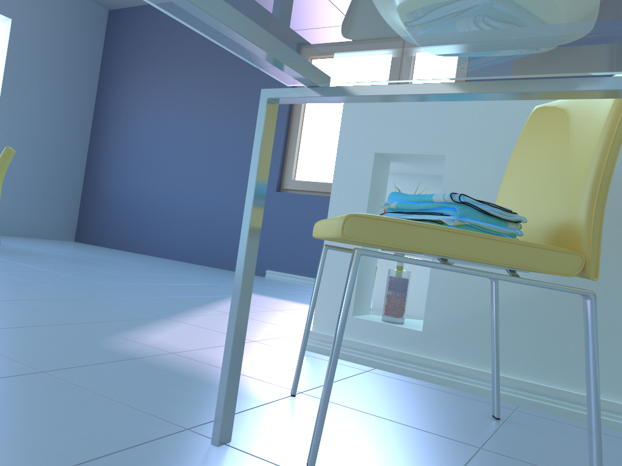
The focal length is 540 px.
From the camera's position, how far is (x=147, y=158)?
526 cm

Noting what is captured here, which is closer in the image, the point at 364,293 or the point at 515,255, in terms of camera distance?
the point at 515,255

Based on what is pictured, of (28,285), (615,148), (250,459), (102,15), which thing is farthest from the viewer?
(102,15)

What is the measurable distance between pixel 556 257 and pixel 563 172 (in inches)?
8.4

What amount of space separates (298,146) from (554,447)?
3657 mm

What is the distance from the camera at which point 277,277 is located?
4.36 metres

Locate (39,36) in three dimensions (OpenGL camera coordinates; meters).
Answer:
(-2.59, 1.88, -5.15)

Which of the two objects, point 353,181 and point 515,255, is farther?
point 353,181

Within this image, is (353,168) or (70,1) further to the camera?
(70,1)

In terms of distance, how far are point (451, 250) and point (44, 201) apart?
17.7 ft

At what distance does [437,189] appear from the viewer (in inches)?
73.4

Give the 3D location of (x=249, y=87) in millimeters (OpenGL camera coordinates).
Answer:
(-532, 1267, -4690)

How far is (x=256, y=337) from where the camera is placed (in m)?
1.74

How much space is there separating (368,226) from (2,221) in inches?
204

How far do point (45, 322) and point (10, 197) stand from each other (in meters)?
4.15

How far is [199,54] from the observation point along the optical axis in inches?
198

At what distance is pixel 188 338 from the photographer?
1587 millimetres

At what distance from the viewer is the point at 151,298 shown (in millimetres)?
2291

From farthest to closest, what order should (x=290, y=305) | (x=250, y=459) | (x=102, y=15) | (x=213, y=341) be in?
(x=102, y=15) → (x=290, y=305) → (x=213, y=341) → (x=250, y=459)

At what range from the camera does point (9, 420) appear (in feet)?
2.66

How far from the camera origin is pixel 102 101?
18.6 ft

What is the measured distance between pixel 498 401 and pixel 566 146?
561 mm

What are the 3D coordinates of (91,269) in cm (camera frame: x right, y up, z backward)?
(-128, -21, -313)
